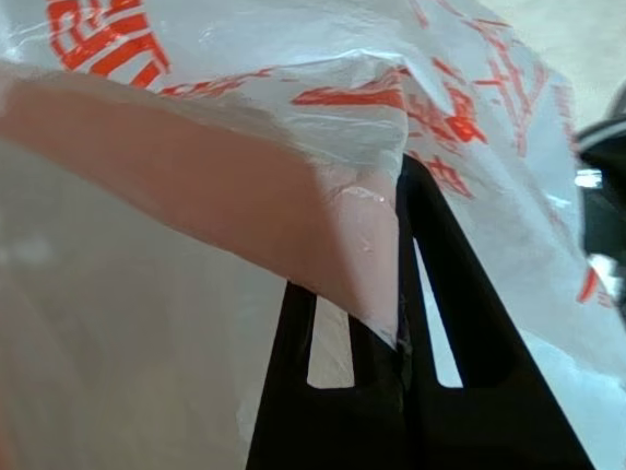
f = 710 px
distance camera the surface at column 583, row 54 Approx. 77.0 cm.
Estimate the camera's range to the surface at column 621, row 230. Approx. 76.6 cm.
Range to the surface at column 551, row 18? Approx. 76.6 cm.
